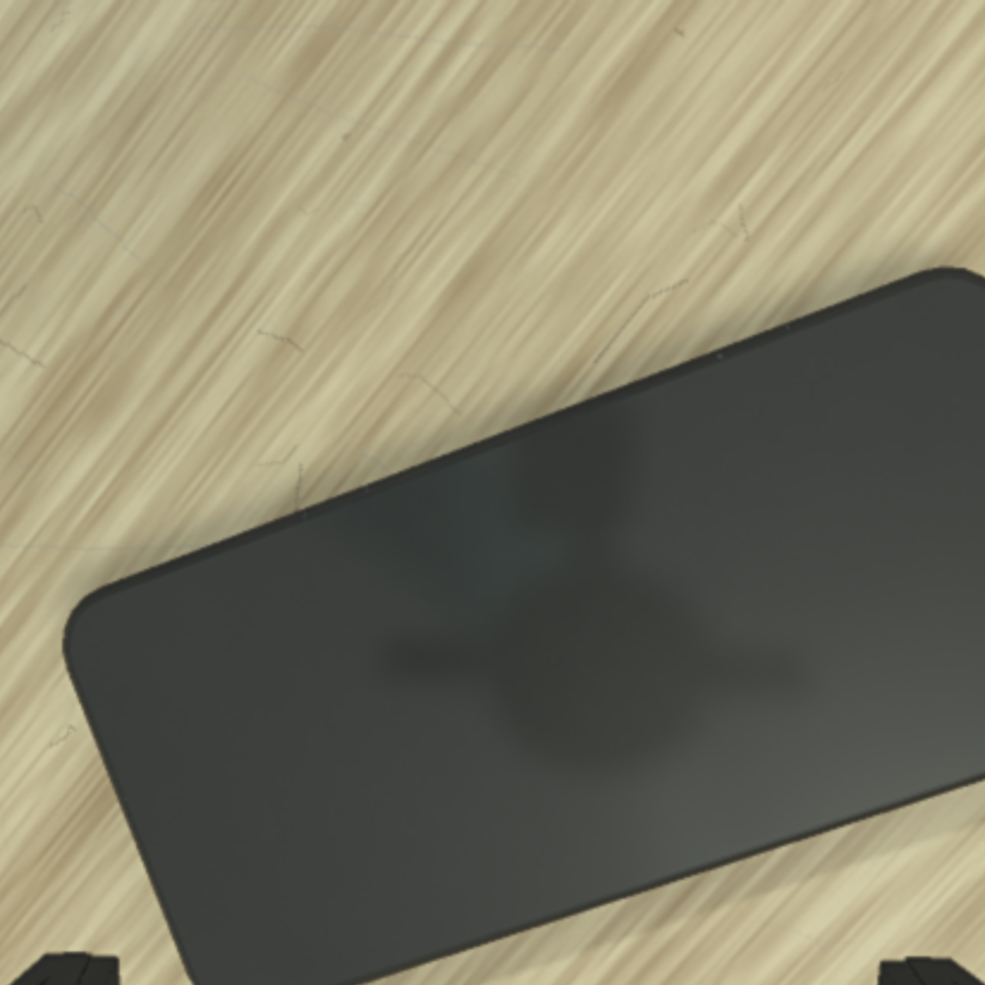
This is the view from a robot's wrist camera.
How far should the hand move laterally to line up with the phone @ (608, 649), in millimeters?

Just about 21 millimeters to the right.

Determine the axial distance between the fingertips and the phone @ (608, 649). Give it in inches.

Close to 3.4 inches.

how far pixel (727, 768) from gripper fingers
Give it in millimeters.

It's 91 millimeters.

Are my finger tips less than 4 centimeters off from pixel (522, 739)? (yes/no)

No

